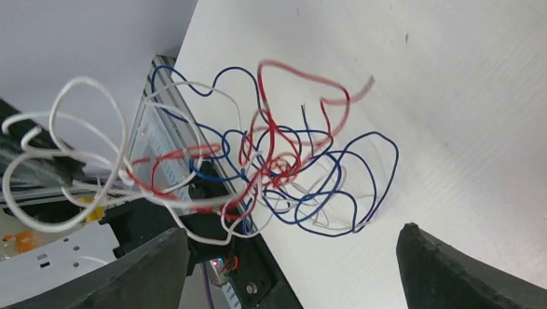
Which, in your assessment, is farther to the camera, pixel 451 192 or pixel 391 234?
pixel 391 234

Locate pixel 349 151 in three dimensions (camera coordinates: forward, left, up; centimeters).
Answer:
(36.5, -7.0, 0.3)

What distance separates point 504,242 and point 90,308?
27.0cm

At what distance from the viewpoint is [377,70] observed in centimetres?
33.7

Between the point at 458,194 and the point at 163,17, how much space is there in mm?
501

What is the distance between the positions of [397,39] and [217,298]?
0.424 m

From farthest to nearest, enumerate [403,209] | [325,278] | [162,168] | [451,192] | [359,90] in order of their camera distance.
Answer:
[162,168] → [325,278] → [359,90] → [403,209] → [451,192]

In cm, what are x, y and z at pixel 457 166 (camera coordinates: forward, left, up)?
(28.7, -13.5, -0.8)

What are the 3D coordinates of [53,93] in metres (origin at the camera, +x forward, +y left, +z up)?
(0.623, 0.327, 0.090)

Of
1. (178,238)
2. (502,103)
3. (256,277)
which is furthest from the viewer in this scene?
(256,277)

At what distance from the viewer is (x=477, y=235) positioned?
277 mm

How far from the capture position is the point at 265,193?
1.521 ft

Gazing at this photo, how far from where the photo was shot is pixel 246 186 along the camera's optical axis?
0.492 metres

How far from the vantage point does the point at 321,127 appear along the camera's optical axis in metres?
0.389

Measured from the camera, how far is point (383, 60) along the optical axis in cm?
33.3

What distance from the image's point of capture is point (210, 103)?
54.3 cm

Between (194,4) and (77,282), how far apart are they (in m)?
0.595

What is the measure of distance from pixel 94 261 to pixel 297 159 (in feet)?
0.773

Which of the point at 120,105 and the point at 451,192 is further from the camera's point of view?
the point at 120,105

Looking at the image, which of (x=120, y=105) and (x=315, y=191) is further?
(x=120, y=105)

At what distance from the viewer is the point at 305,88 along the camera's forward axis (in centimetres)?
40.4

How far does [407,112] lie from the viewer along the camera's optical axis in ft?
1.041

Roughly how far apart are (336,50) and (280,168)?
0.453 ft
